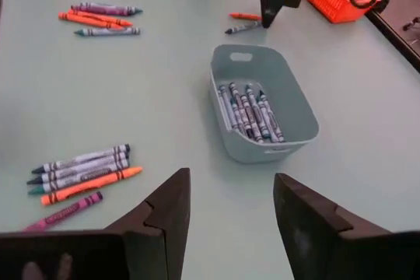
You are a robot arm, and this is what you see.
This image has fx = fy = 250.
In the left-right direction, the grey tray at x=301, y=125 is displaced from the claw by 3.8 inches to the right.
Only counting the approach direction, the grey tray at x=301, y=125 is forward of the fingertip plane by 7.7 inches.
